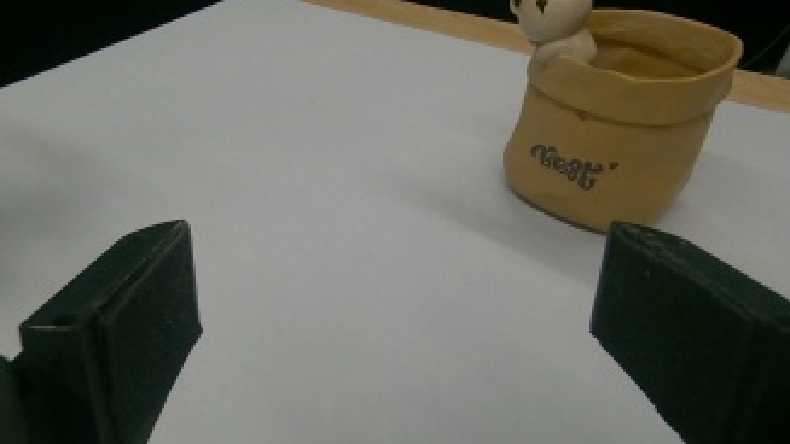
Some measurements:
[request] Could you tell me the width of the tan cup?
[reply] 7.5 cm
